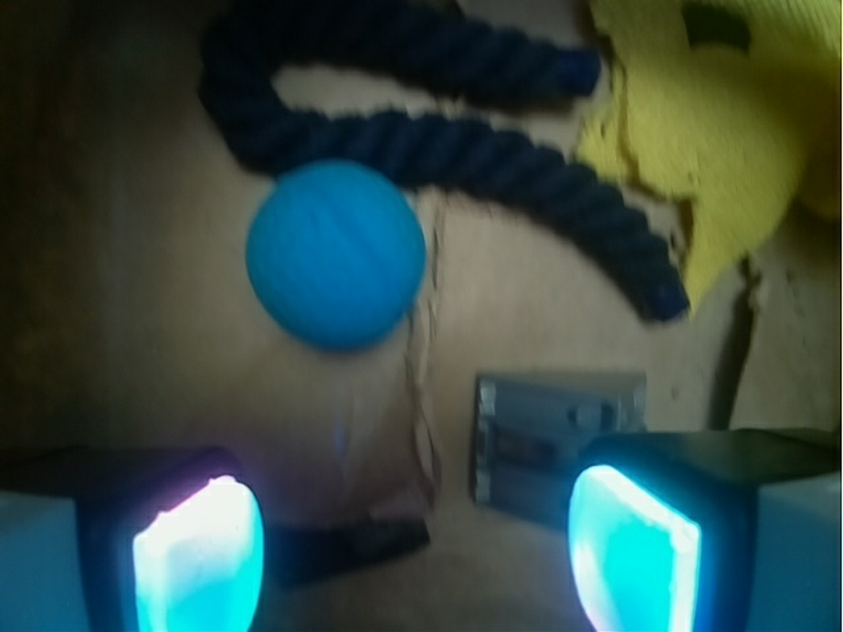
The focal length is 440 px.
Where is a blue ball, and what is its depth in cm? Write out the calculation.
Position in the image: (336, 254)
Opposite edges: (262, 204), (410, 305)
Size in pixels = sqrt((410 - 262)^2 + (305 - 204)^2) = 179 px
True size: about 5.0 cm
Depth = focal length * true size / size in pixels = 440 * 5.0 / 179 = 12.3 cm
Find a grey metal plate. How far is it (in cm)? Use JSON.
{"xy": [560, 441], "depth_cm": 14.9}
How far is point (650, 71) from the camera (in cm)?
15.6
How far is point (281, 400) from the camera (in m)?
0.157
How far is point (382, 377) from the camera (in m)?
0.161
